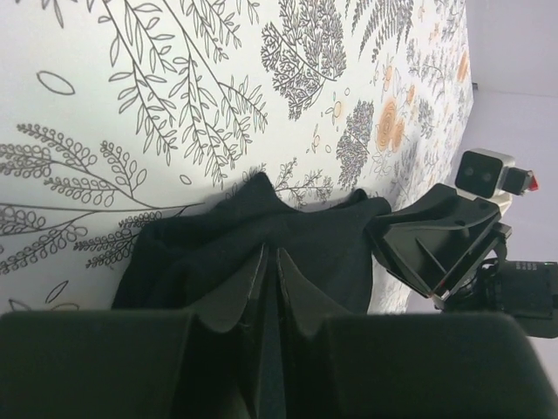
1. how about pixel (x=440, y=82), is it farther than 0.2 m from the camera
yes
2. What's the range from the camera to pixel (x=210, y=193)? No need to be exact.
0.13 m
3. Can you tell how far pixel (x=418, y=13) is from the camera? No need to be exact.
0.26 m
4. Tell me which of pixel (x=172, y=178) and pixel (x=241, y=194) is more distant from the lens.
pixel (x=241, y=194)
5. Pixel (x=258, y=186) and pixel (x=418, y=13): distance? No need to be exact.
0.22 m
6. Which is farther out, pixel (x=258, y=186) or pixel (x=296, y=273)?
pixel (x=258, y=186)
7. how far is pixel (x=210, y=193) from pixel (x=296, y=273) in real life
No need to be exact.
0.04 m
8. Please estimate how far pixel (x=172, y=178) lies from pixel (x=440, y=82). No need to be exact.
0.38 m
